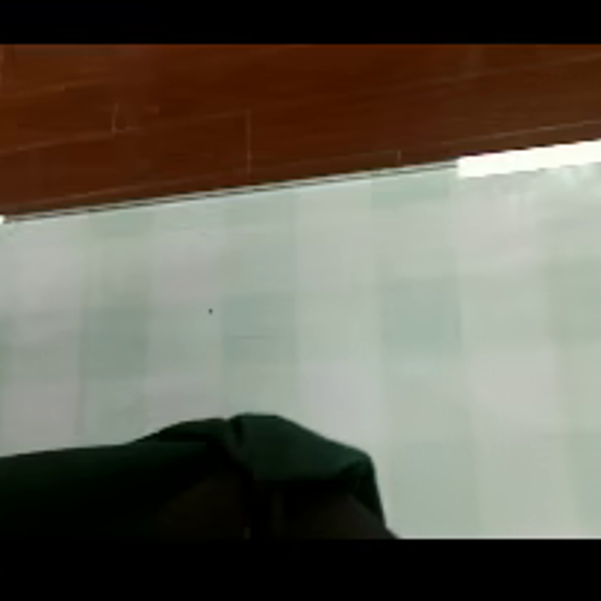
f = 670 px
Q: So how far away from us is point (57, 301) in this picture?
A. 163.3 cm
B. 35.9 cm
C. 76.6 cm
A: B
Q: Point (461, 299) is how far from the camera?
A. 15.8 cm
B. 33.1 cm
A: B
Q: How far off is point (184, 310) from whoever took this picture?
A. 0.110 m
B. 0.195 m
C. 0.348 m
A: C
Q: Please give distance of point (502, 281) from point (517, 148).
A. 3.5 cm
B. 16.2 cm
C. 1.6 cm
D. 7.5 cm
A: D
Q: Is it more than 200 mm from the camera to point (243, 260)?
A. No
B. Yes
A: B
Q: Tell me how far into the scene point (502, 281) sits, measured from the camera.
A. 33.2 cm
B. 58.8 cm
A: A
